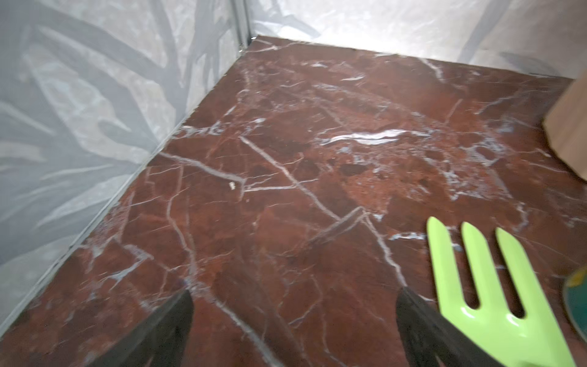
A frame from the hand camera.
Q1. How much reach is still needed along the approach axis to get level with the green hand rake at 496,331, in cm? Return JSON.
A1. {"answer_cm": 1.4}

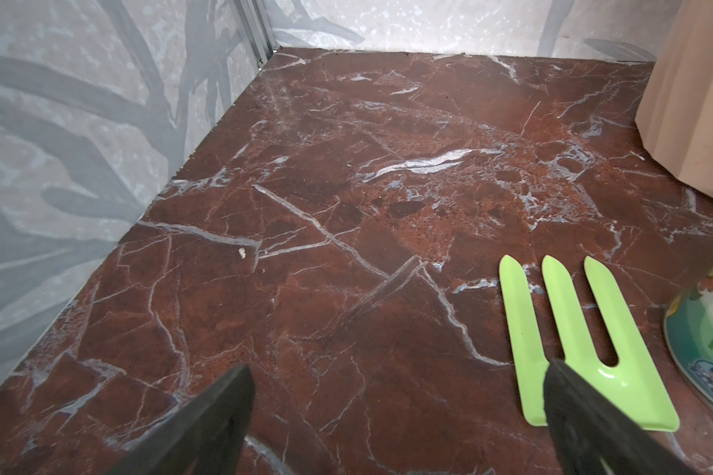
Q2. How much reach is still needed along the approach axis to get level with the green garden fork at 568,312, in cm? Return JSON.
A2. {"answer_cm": 6.4}

